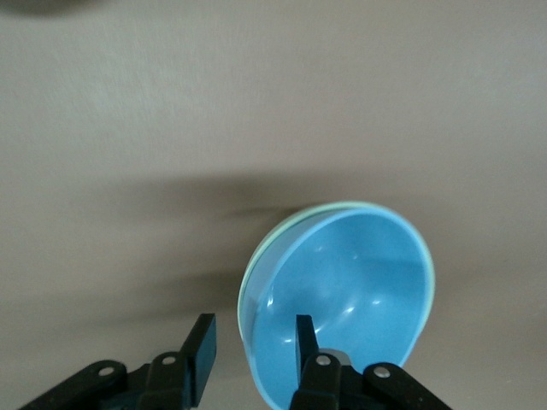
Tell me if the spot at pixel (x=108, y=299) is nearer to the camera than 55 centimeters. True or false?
True

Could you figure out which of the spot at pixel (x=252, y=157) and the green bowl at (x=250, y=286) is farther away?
spot at pixel (x=252, y=157)

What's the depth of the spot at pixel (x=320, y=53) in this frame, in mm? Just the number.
232

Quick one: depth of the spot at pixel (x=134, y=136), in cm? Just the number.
21.8

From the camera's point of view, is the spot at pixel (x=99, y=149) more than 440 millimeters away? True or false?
False

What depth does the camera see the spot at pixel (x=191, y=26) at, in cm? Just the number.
21.2

